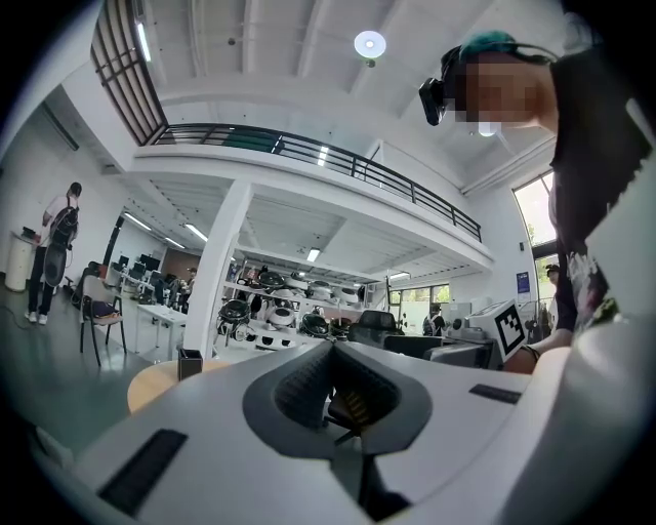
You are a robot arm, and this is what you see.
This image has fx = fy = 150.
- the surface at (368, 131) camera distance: 3.192 m.
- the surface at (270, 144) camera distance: 2.066 m.
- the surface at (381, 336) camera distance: 1.362 m.
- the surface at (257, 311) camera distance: 1.982 m.
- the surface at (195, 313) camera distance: 1.200 m.
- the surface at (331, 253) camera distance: 4.159 m.
